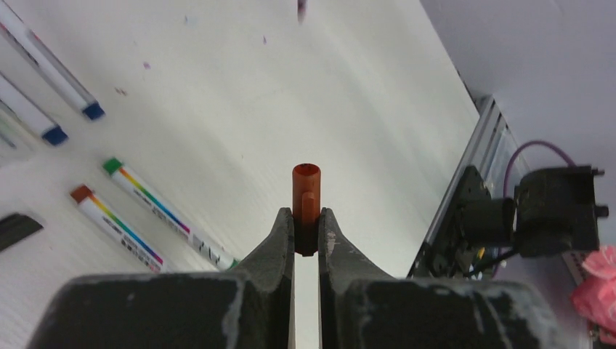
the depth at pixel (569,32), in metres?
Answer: 0.48 metres
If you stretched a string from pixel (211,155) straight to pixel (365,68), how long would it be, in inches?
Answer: 9 inches
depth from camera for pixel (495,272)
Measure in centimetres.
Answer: 46 centimetres
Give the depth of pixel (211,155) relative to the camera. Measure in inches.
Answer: 9 inches
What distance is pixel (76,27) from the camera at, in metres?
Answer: 0.19 metres
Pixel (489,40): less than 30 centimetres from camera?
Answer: No
